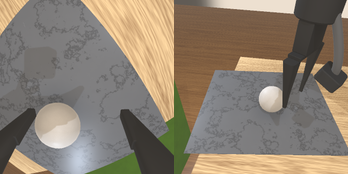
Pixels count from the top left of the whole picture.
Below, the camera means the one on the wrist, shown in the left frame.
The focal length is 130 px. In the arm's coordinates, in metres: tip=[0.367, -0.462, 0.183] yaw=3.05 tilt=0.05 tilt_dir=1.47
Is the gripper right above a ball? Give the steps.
Ball: pixel (57, 125)
Going straight down, the gripper lands at: (83, 70)
Error right in the image ≈ -0.033 m
Error up in the image ≈ -0.055 m
Image right, in the arm's axes = (cos(yaw), sin(yaw)) = (cos(3.05), sin(3.05)) = (-0.996, 0.091)
Image up, in the arm's axes = (-sin(yaw), cos(yaw)) = (-0.091, -0.996)
Move = error right * image right + error up * image up = -0.033 * (-0.996, 0.091) + (-0.055) * (-0.091, -0.996) = (0.038, 0.052) m
New position = tip + move = (0.367, -0.462) + (0.038, 0.052) = (0.405, -0.410) m
Distance to move = sqrt(0.038^2 + 0.052^2) = 0.064 m
Lined up (within 0.02 m)? 0.064 >= 0.02, so no
